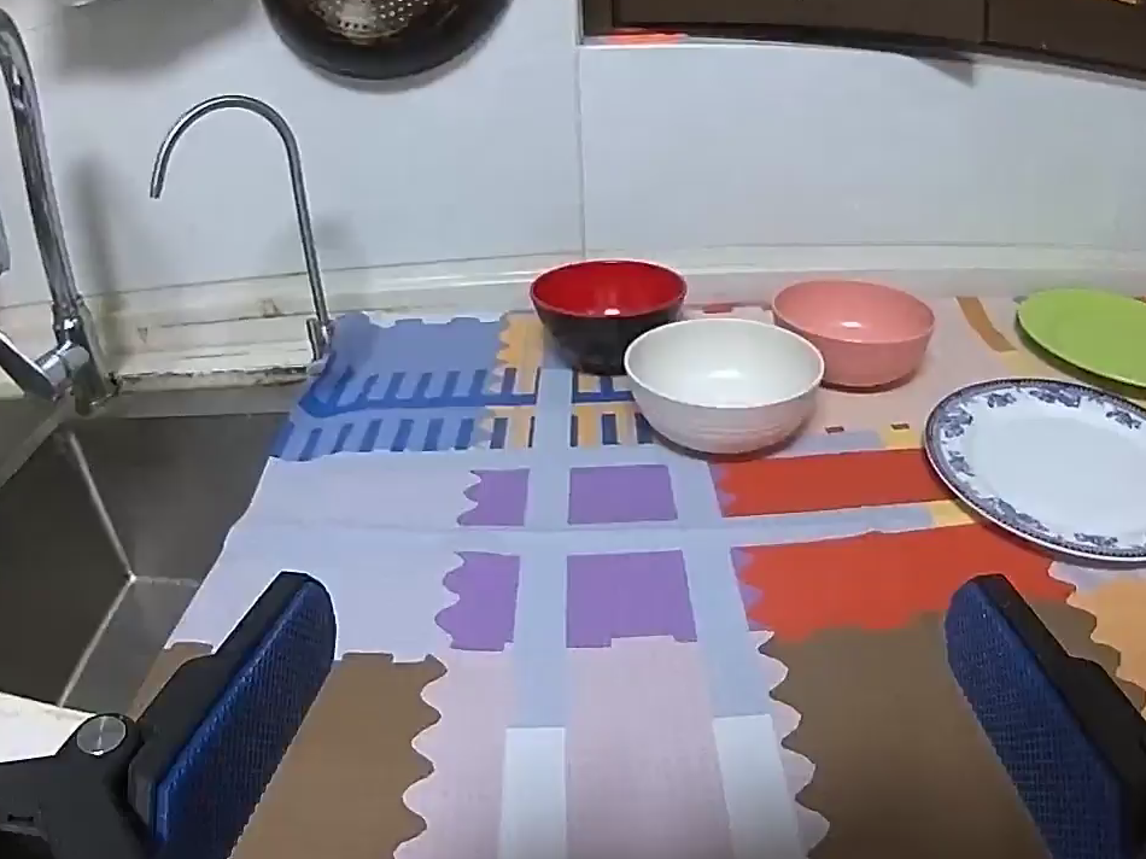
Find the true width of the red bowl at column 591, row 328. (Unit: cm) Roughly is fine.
10 cm
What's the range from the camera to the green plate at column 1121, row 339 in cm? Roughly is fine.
60 cm
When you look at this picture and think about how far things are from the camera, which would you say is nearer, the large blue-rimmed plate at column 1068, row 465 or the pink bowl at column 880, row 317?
the large blue-rimmed plate
